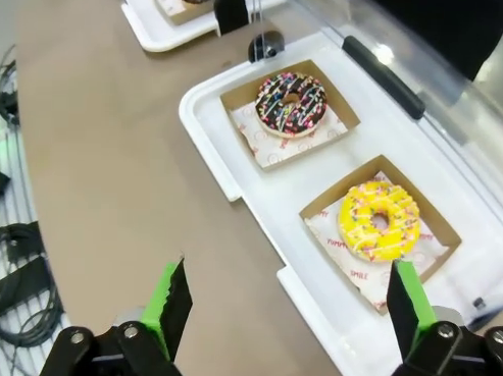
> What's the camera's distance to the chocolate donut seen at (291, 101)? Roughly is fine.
~49 centimeters
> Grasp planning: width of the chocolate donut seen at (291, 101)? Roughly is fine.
~9 centimeters
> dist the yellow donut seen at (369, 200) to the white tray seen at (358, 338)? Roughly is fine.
~15 centimeters
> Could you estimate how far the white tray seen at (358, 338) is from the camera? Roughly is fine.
~36 centimeters
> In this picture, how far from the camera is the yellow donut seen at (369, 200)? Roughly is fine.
~40 centimeters
